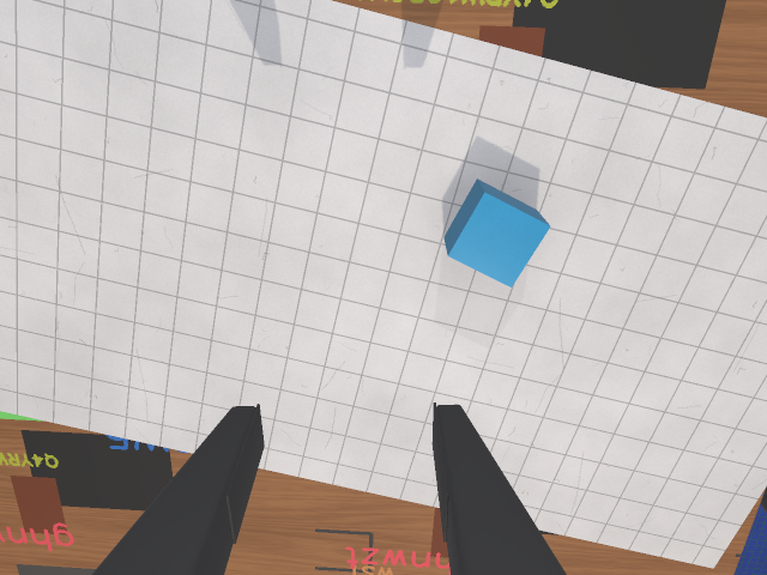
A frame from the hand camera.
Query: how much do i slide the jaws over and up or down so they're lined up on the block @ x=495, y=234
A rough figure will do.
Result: right by 2 inches; up by 1 inch
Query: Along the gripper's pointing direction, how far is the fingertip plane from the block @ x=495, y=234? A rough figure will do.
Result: 4 inches
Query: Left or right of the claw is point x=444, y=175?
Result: right
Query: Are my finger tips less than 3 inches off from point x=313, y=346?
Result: no
